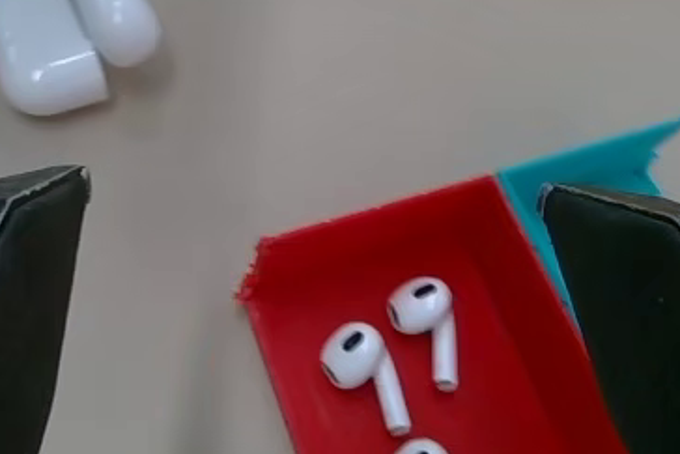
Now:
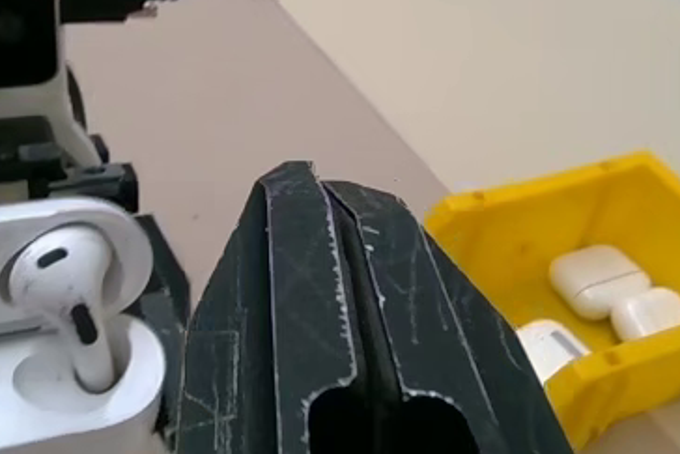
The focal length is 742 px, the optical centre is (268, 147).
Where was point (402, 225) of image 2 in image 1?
on the gripper
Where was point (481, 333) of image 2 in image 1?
on the gripper
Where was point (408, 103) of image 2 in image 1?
out of view
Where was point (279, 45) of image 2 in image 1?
out of view
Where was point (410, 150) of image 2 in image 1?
out of view
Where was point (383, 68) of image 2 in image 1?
out of view
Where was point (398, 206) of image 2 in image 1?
on the gripper
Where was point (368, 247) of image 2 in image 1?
on the gripper
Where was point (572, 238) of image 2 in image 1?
out of view
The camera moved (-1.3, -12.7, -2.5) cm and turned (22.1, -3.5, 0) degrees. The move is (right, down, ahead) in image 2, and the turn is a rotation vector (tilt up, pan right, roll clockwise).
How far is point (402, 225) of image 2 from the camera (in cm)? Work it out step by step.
Same point in image 1: it moves with the camera, so can't triangulate
Depth ≈ 7.7 cm
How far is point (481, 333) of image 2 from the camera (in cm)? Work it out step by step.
Same point in image 1: it moves with the camera, so can't triangulate
Depth ≈ 6.6 cm
